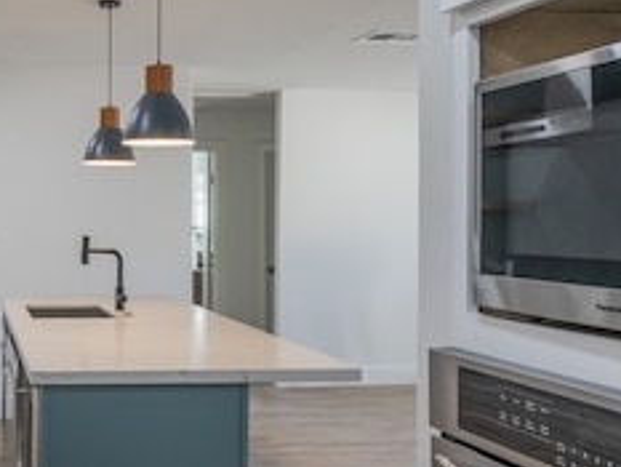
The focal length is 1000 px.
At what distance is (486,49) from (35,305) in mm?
4048

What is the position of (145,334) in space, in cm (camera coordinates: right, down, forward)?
(-62, 38, 368)

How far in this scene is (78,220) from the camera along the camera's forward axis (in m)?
6.62

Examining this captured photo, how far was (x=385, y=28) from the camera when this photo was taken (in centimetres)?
559

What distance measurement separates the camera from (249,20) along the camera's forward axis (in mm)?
5285

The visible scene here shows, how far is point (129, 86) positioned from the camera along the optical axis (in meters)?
6.71

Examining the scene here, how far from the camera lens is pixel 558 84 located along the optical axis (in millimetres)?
1105

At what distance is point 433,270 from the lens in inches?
56.7

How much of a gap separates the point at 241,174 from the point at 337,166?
1505mm

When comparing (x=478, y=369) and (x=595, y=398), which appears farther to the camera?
(x=478, y=369)

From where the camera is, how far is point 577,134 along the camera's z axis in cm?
108

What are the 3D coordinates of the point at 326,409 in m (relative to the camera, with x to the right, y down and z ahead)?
(0.10, 1.25, 7.16)

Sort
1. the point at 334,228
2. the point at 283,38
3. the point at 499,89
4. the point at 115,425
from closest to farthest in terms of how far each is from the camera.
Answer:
the point at 499,89 → the point at 115,425 → the point at 283,38 → the point at 334,228

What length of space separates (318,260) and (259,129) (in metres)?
1.84

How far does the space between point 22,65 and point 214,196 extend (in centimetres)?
304

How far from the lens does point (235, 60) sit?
21.4 ft

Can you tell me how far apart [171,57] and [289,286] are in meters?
2.28

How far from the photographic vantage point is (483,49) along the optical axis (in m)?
1.34

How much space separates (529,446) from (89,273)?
576 cm

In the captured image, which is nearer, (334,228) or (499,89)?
(499,89)

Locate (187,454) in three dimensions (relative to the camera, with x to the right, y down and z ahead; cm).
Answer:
(-35, 63, 280)

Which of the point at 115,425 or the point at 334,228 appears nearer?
the point at 115,425

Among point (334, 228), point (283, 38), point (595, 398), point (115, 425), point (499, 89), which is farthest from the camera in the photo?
point (334, 228)
